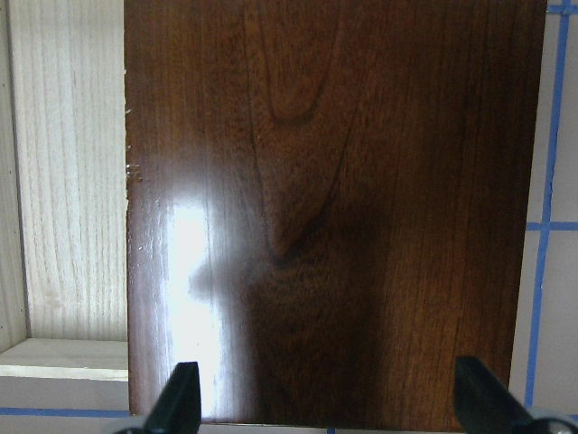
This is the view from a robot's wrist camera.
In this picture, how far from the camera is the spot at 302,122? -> 10.4 in, roughly.
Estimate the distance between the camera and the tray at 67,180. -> Roughly 18.7 in.
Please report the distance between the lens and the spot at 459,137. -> I'd estimate 10.4 in.
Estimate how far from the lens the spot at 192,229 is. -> It's roughly 10.8 in from the lens.
